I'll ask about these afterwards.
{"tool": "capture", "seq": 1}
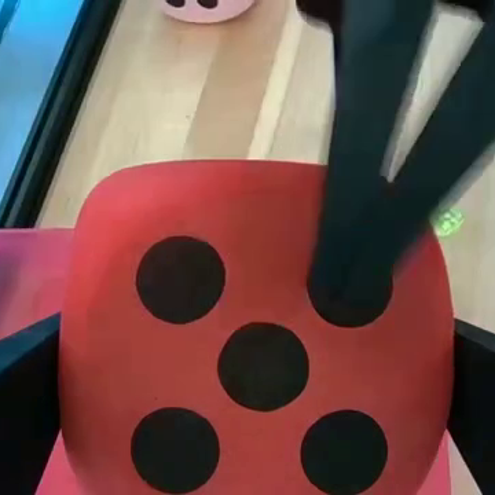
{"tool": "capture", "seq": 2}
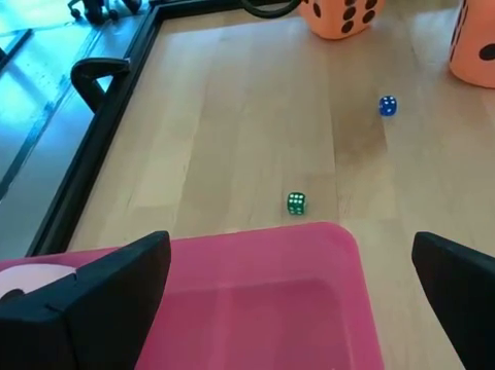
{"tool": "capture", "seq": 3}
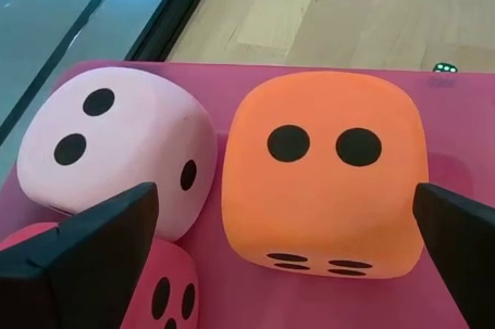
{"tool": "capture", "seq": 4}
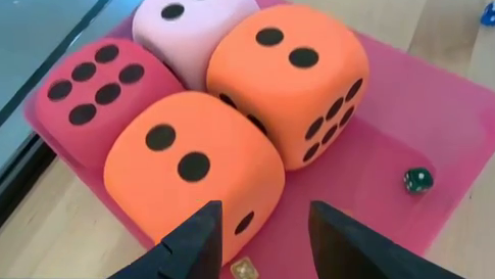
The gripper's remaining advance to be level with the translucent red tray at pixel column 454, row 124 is 14 centimeters.
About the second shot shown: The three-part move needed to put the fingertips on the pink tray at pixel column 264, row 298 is 0 centimeters left, 11 centimeters down and 12 centimeters forward.
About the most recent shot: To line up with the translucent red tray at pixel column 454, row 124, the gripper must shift right.
